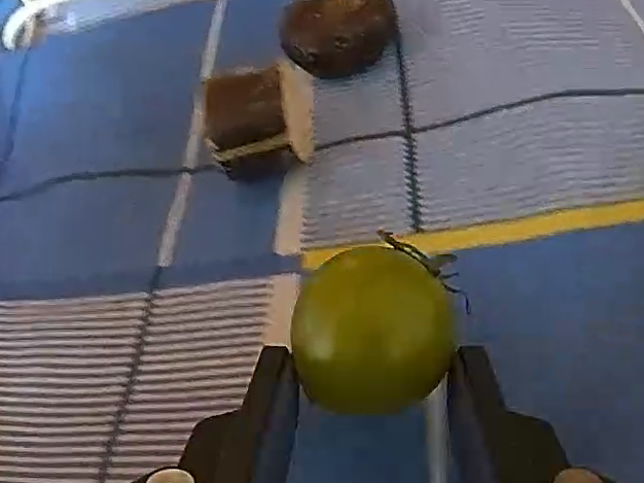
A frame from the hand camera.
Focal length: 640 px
**How wide do my fingers need to spread to hold the green fruit seen at (370, 319) (meters)? Answer in JSON.**
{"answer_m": 0.030}

**How far is it from the dark round fruit seen at (342, 31) over to the green fruit seen at (370, 319) (meters)? Answer in JSON.**
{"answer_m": 0.136}

